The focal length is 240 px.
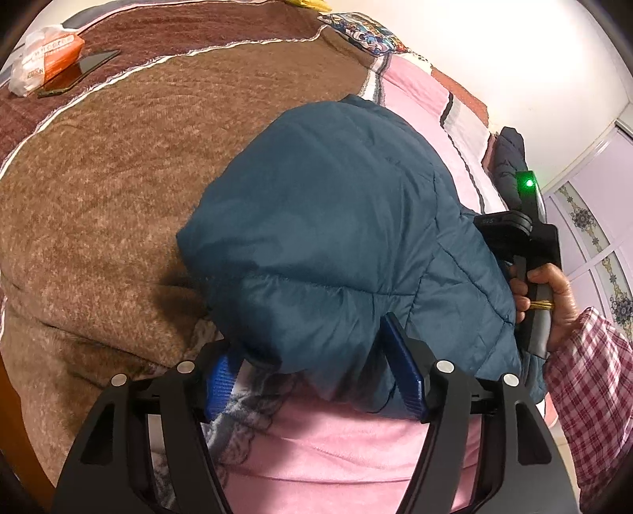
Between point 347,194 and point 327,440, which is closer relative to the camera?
point 347,194

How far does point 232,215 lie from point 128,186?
127 millimetres

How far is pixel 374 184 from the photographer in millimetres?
113

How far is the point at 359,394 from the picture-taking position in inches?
4.05

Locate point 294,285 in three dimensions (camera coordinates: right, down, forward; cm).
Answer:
(-0.7, 1.0, 8.7)

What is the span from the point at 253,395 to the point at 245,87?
1.091ft

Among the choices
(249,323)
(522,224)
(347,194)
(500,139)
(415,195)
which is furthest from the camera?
(500,139)

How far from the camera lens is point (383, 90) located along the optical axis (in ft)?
2.07

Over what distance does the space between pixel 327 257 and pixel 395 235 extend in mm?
43

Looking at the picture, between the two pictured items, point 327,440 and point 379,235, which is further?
point 327,440

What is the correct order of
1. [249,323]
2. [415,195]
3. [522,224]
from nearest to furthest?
[249,323] → [415,195] → [522,224]

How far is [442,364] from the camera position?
0.07 meters

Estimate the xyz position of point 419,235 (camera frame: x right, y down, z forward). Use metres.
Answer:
(0.057, -0.012, 0.124)

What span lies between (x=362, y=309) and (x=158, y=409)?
0.09 m

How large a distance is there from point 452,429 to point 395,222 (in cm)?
9.5

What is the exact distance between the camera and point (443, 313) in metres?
0.12

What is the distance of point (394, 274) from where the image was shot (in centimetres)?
11.4

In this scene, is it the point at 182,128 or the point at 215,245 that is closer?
the point at 215,245

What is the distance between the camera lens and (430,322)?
0.12 m

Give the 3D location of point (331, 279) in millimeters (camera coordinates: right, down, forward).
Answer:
(7, 8, 95)

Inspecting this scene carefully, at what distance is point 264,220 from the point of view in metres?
0.09

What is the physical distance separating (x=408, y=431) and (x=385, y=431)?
29 mm

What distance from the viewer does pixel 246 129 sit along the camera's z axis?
8.35 inches
